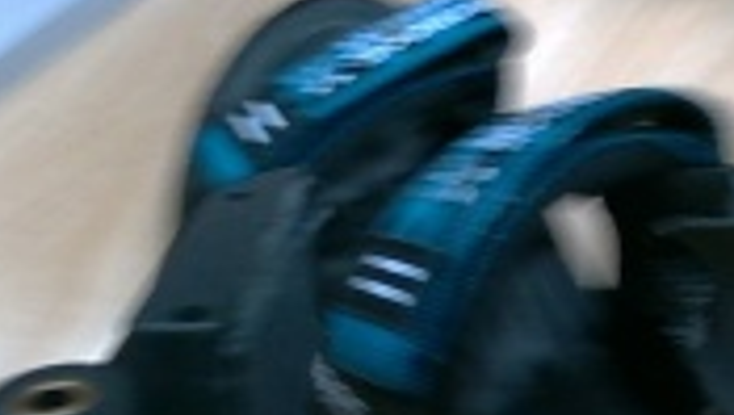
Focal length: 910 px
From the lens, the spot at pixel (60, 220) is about 231 millimeters away.
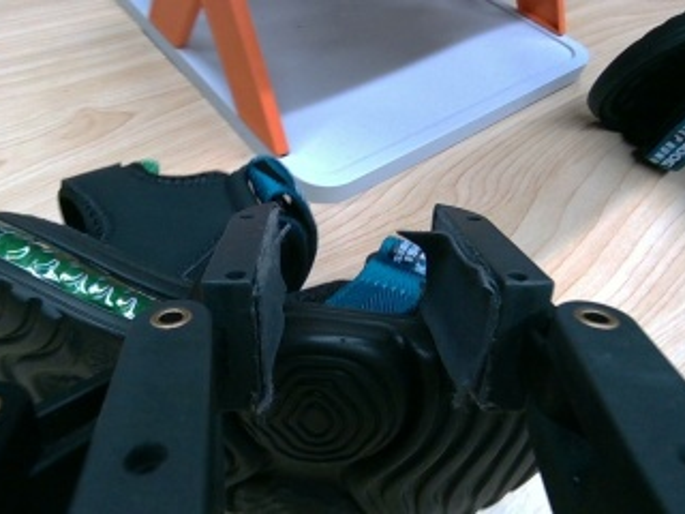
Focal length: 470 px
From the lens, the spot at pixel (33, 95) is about 246 millimeters away.
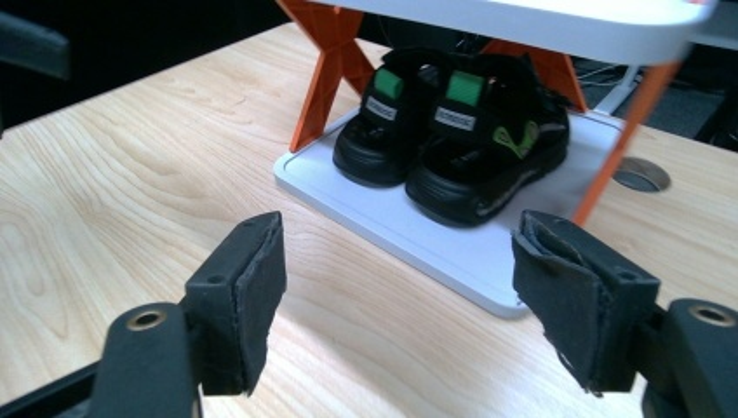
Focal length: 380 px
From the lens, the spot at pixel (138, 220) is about 311 millimeters away.
